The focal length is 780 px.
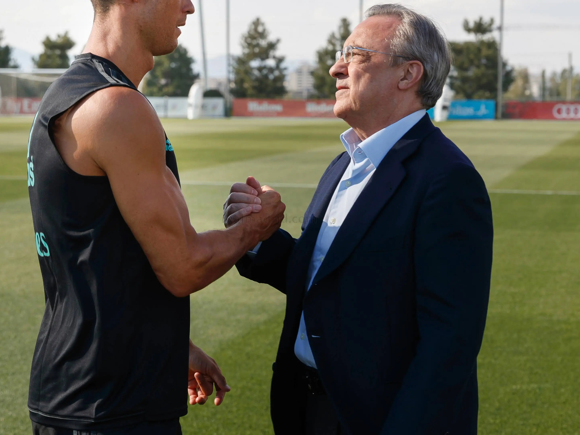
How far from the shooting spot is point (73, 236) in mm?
2170

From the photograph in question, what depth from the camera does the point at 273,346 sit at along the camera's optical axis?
5.62 m

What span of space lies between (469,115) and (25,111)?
30.9 metres

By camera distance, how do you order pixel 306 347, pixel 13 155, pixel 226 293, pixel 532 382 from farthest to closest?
pixel 13 155 → pixel 226 293 → pixel 532 382 → pixel 306 347

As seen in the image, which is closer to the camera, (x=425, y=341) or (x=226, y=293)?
(x=425, y=341)

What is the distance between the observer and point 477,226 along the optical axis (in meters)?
2.28

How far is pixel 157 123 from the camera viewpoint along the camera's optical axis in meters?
2.13

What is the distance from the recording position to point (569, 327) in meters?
6.05

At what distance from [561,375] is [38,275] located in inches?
188

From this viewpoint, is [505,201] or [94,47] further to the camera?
[505,201]

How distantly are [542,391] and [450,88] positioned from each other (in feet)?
202

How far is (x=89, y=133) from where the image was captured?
206 centimetres

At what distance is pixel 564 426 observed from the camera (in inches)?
172

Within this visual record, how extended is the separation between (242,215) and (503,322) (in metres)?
4.12

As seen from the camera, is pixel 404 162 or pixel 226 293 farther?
pixel 226 293

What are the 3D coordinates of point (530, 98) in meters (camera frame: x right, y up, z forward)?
(17.13, 8.46, 56.22)

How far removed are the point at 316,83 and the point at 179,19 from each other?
235 ft

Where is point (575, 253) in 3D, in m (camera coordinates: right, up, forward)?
(3.13, -0.39, 8.70)

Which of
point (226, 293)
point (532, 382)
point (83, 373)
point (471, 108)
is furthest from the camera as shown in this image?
point (471, 108)

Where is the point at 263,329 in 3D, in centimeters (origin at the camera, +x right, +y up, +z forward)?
(-20, -86, 600)

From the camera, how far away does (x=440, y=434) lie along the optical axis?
2274 mm

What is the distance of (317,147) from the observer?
23.8 m

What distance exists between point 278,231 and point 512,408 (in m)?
2.34
